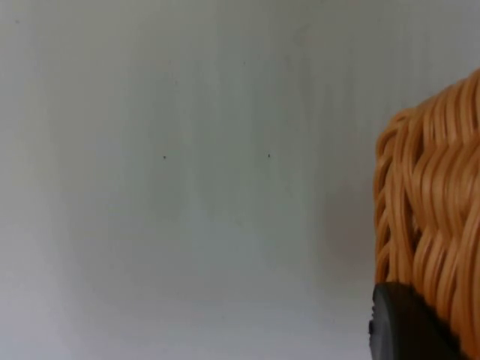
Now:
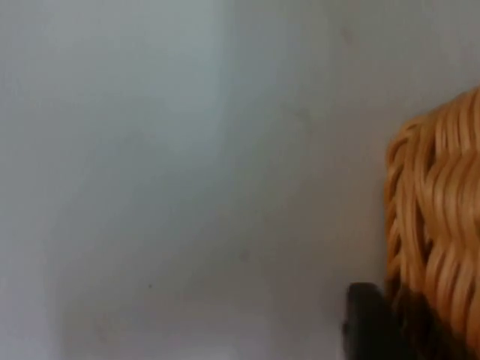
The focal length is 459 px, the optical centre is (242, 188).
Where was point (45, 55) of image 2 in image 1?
out of view
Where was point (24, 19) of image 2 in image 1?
out of view
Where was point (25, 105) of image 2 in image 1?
out of view
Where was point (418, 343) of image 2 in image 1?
on the gripper
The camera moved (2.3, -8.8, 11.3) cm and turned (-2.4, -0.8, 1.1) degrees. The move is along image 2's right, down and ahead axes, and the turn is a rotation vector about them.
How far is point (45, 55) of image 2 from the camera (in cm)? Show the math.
Same point in image 1: out of view, so can't triangulate
Depth by eye ≈ 9.3 cm
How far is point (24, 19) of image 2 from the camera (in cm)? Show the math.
Same point in image 1: out of view, so can't triangulate
Depth by eye ≈ 9.0 cm
